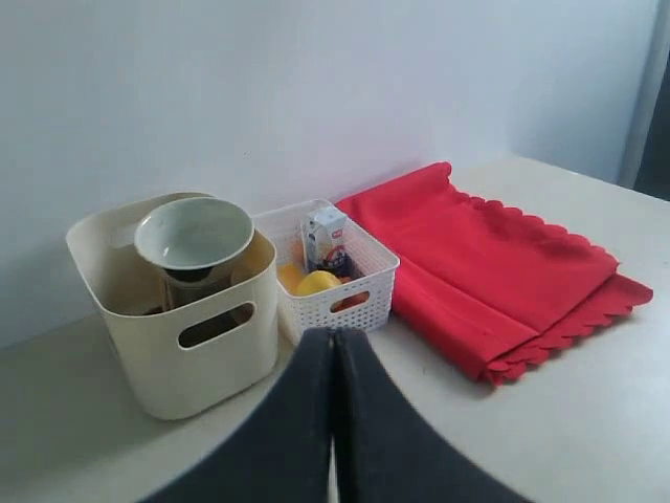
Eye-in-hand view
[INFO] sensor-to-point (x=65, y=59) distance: 22 in
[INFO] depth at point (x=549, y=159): 49 in
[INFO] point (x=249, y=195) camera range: 30 in
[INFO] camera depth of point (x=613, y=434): 19 in
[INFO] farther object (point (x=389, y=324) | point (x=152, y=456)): Point (x=389, y=324)
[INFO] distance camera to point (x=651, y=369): 22 in
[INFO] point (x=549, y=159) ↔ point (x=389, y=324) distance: 31 in
